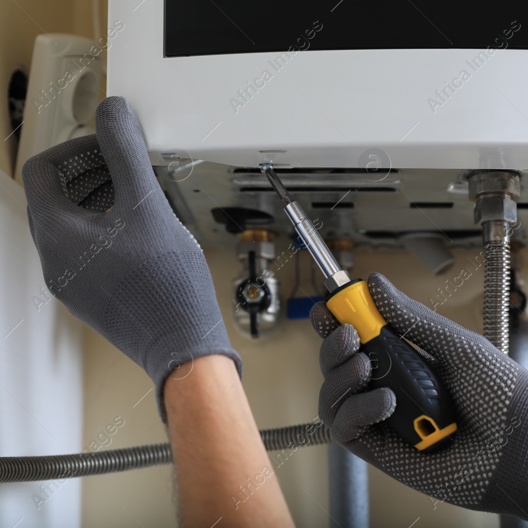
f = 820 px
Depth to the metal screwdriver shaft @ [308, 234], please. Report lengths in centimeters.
Looking through the camera, the metal screwdriver shaft @ [308, 234] is about 59.4 centimeters away.
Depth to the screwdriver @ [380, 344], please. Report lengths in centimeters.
Looking through the camera, the screwdriver @ [380, 344] is about 57.1 centimeters away.
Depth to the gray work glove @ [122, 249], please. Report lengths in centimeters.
Looking through the camera, the gray work glove @ [122, 249] is about 54.6 centimeters away.
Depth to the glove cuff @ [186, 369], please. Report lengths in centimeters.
Looking through the camera, the glove cuff @ [186, 369] is about 52.8 centimeters away.
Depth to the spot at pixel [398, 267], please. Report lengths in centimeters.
Looking through the camera, the spot at pixel [398, 267] is about 83.9 centimeters away.
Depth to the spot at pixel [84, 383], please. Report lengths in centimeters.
Looking through the camera, the spot at pixel [84, 383] is about 81.3 centimeters away.
